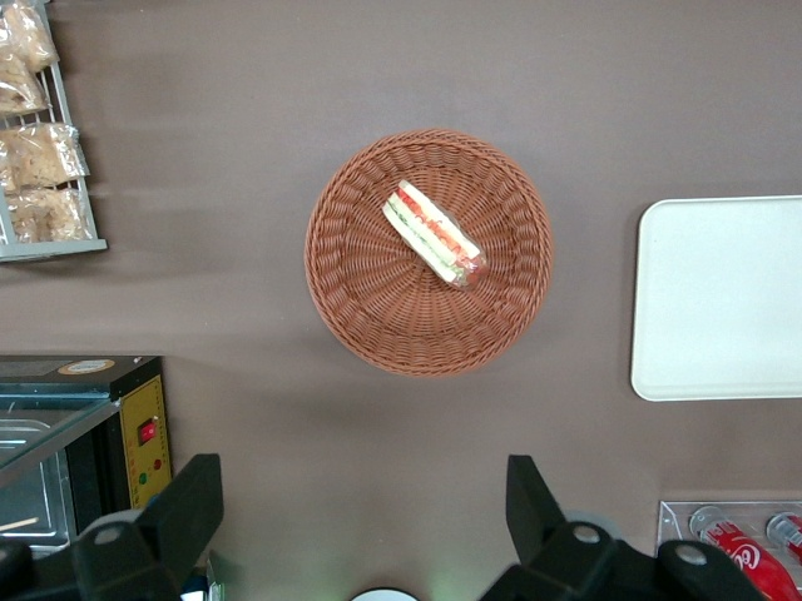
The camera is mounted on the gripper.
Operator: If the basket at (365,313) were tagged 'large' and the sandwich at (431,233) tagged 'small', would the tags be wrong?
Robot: no
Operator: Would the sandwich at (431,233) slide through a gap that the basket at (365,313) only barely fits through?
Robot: yes
